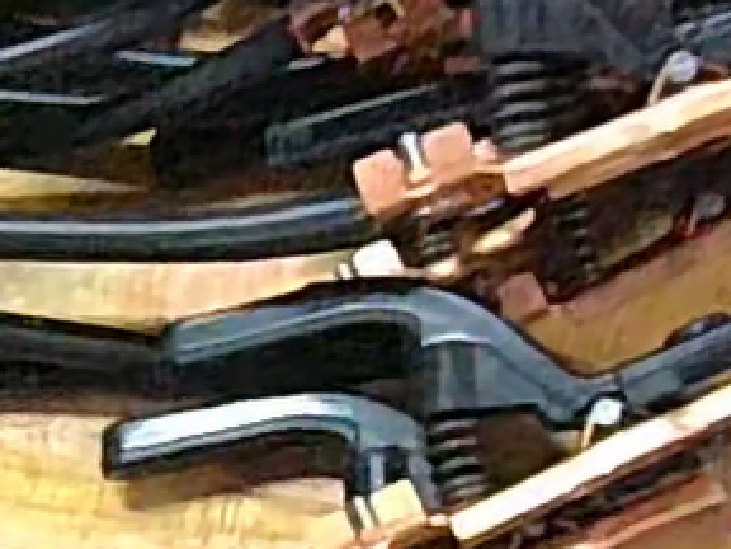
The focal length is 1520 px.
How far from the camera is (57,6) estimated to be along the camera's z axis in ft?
1.08

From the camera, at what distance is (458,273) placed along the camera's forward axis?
0.31 meters

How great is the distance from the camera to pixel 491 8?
0.863 ft

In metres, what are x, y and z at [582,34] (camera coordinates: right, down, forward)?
(0.037, -0.041, 0.261)

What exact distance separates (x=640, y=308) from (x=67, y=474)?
12.1 centimetres

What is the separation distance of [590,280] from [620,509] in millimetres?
45

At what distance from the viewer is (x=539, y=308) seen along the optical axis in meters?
0.29

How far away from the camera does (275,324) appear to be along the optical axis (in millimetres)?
288

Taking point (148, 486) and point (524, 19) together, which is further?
point (148, 486)

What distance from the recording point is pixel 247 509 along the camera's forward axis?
308 millimetres

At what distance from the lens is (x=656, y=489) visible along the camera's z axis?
0.29m

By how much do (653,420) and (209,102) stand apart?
0.11 meters

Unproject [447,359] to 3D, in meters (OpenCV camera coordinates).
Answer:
(0.015, 0.016, 0.282)

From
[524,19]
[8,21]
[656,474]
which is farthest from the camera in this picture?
[8,21]

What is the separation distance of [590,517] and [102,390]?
4.09 inches

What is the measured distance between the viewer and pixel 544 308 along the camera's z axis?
29.5 centimetres

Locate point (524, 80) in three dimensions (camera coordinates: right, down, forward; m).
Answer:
(0.027, -0.034, 0.266)

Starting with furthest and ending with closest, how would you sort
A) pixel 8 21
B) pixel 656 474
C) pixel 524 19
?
pixel 8 21, pixel 656 474, pixel 524 19

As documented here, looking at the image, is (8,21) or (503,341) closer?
(503,341)

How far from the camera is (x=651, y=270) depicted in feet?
0.98

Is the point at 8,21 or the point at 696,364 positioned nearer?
the point at 696,364

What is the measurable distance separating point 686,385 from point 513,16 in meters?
0.07

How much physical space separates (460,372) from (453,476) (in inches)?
0.76
